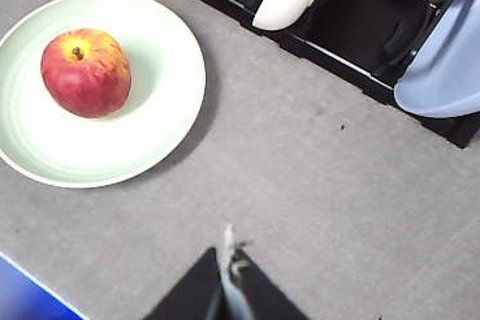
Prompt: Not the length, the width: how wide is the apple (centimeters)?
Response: 7.0

